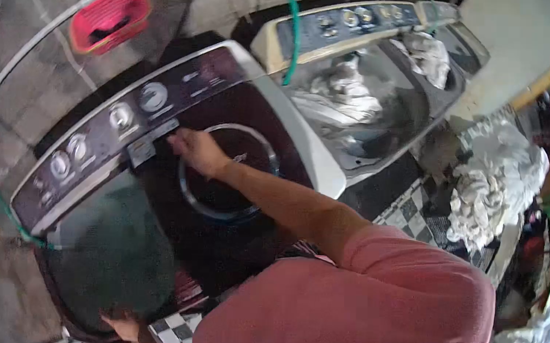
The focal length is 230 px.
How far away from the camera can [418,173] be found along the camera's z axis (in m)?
1.54

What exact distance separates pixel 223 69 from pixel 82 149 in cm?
40.3

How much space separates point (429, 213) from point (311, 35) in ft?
5.38

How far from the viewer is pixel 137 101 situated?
439 mm

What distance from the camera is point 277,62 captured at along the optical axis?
1.931ft

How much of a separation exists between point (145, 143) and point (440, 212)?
6.498 feet

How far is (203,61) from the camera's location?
0.48 m

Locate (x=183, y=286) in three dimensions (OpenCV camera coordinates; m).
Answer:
(-0.207, 0.266, 0.435)

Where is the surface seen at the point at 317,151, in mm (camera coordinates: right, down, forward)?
(99, -47, 513)

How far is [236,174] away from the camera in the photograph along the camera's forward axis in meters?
0.40

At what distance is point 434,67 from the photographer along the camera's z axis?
66.1 centimetres

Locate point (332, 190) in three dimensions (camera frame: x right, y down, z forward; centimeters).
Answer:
(12.9, 4.3, 49.5)

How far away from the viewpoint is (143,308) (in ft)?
1.40

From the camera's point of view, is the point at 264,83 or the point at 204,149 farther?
the point at 264,83

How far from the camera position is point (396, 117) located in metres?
0.78

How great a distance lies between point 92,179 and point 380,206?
5.519ft

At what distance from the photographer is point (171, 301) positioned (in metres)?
0.43

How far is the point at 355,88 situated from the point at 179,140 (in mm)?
581

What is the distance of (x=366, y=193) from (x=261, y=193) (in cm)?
133.8
